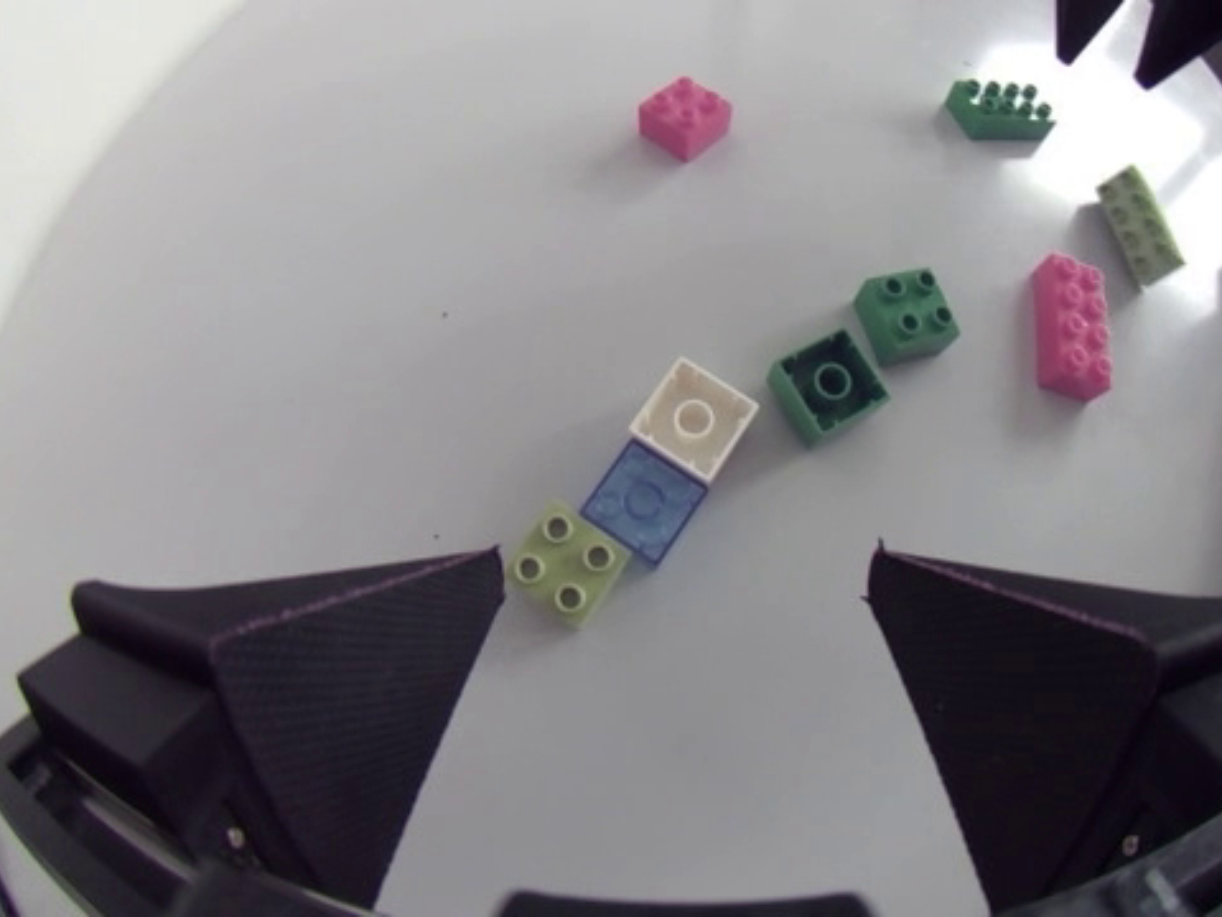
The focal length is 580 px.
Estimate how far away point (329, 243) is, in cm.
23.6
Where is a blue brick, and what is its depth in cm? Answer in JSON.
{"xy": [645, 500], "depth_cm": 18.5}
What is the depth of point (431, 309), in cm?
22.5
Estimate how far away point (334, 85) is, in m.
0.275
